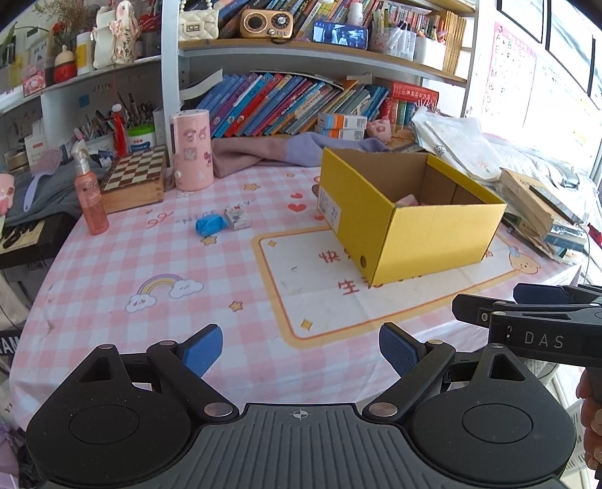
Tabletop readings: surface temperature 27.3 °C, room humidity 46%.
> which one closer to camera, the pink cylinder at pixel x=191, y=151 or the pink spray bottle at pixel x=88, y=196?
The pink spray bottle.
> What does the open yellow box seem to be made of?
Cardboard
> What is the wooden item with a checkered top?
A chessboard box
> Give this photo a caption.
A robotic gripper faces an open box on a desk with a pink checked cover, with shelves of books behind.
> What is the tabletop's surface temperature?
27.3 °C
